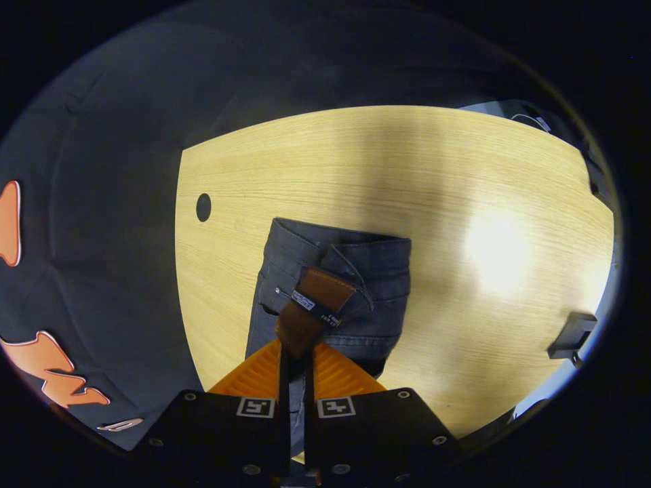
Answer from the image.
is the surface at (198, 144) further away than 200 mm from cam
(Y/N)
Y.
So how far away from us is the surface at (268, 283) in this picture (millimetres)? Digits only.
257
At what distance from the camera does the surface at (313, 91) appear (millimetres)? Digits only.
499
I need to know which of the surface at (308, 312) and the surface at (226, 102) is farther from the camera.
surface at (226, 102)
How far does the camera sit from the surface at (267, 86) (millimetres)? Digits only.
411
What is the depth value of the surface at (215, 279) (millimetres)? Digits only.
348
